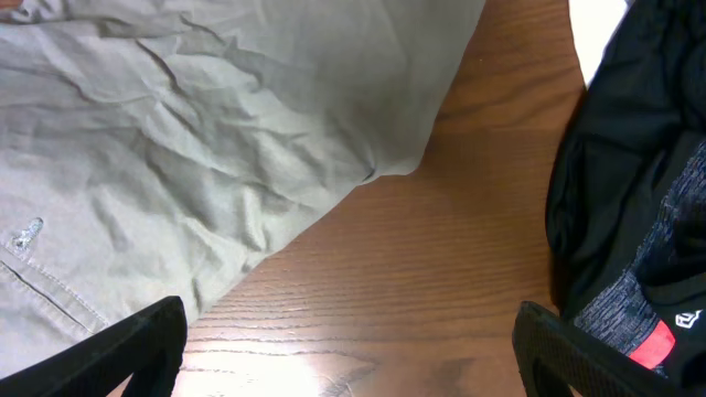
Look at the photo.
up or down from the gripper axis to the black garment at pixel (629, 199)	down
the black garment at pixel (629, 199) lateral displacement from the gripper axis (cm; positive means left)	-20.0
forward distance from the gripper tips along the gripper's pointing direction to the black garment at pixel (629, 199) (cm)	16.1
